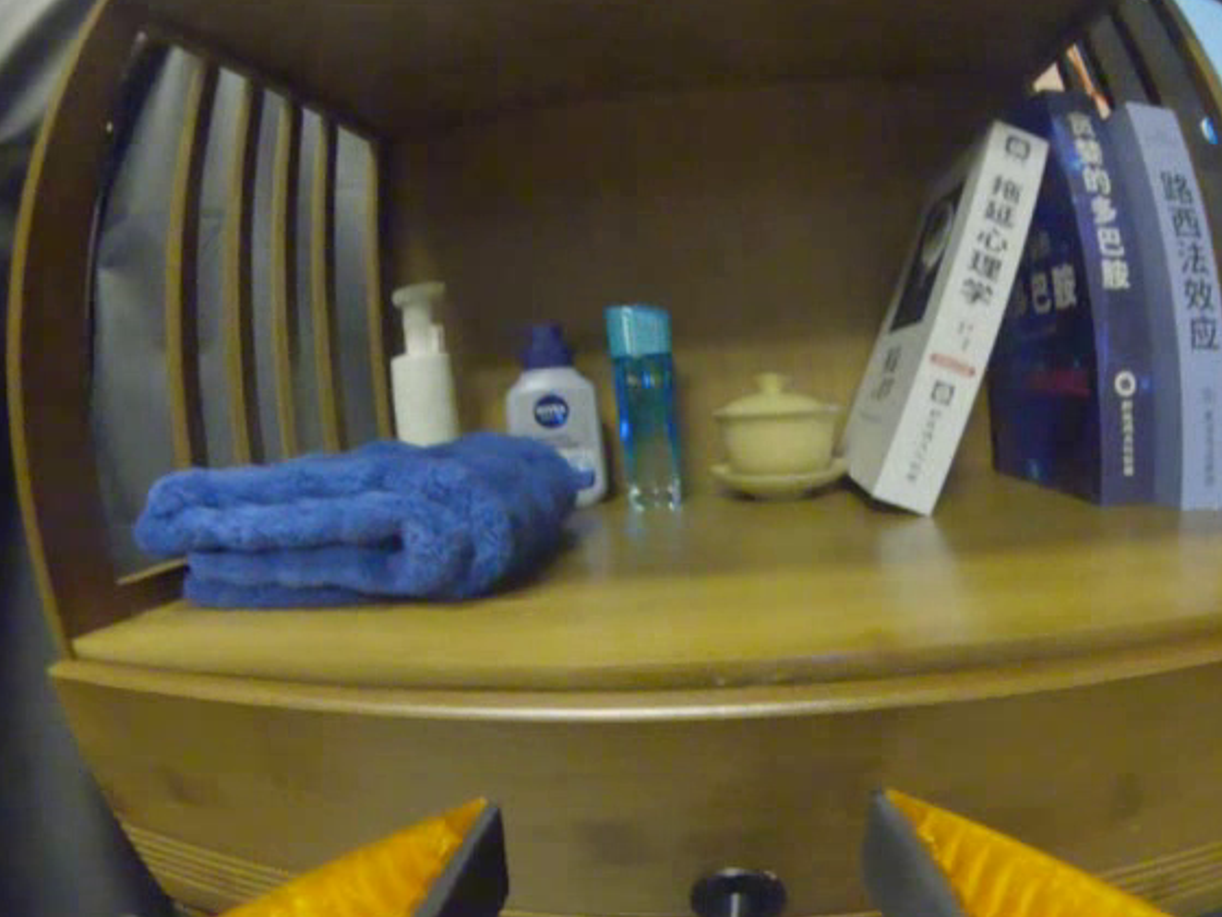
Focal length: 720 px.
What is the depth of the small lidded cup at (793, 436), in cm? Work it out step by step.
Physical size ≈ 7.3 cm
Opposite edges: (719, 436), (841, 436)
Apparent size = 841 - 719 = 122 px
Depth = focal length × physical size / apparent size = 720 × 7.3 / 122 = 43.1 cm
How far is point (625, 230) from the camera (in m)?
0.490
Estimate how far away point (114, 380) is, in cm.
51.8
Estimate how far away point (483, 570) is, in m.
0.252
